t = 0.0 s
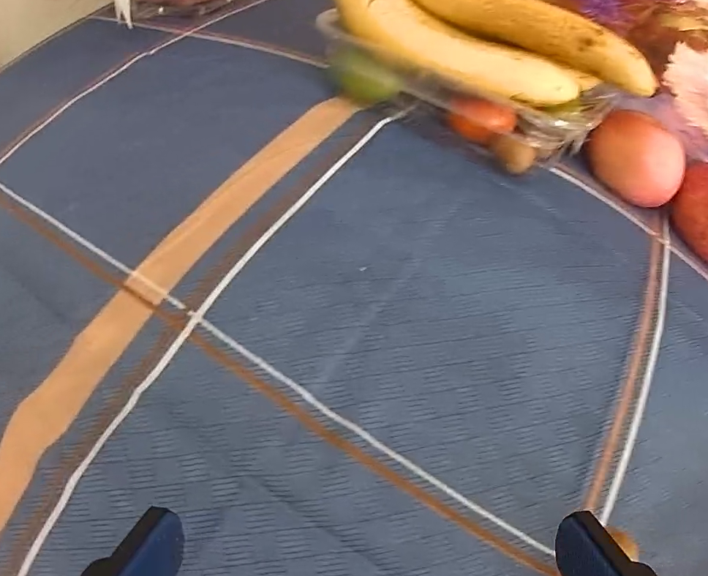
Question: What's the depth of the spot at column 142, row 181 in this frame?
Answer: 234mm

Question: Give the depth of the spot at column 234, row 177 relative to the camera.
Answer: 239mm

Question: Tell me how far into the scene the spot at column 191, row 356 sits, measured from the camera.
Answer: 177mm

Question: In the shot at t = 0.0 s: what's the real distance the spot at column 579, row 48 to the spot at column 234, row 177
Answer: 219mm

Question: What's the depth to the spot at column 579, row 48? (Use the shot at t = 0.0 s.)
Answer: 223mm

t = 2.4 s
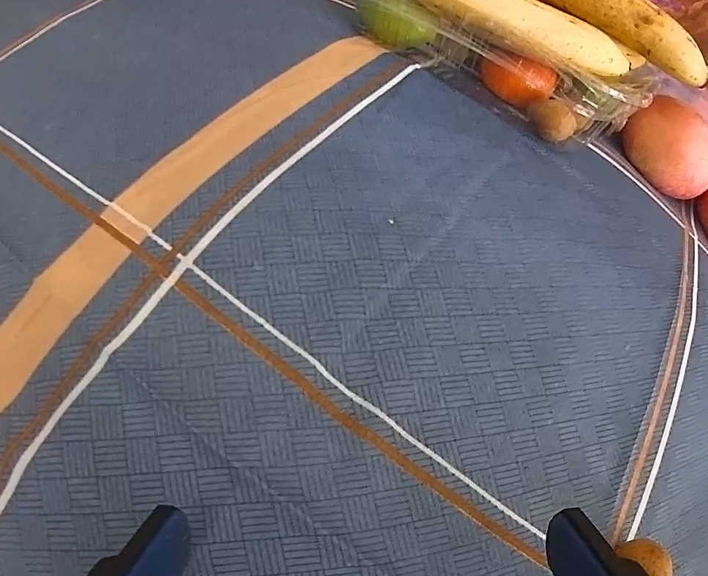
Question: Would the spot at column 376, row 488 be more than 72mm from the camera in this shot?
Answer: Yep

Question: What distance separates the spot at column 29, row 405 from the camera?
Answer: 114mm

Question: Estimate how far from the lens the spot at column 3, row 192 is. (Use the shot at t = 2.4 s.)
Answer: 150mm

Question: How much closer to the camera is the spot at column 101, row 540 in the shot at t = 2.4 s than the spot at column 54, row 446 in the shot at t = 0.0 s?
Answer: 48mm

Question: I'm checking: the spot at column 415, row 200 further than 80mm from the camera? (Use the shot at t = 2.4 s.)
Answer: Yep

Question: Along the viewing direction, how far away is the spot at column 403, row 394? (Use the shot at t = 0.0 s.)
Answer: 177mm

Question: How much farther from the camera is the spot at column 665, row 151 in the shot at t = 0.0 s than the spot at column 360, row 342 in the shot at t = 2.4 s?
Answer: 92mm

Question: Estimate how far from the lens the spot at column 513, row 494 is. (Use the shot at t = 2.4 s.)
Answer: 132mm

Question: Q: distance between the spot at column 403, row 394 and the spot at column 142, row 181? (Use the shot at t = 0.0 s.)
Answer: 186mm

